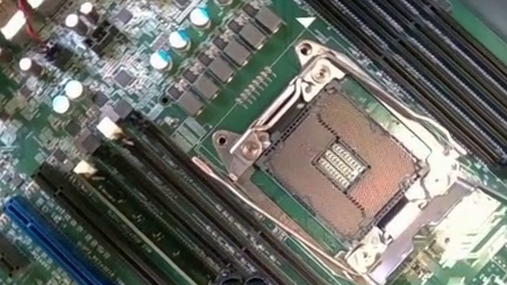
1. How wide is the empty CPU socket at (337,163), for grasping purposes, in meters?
0.058 m.
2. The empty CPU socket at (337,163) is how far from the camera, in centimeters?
20.8 cm.
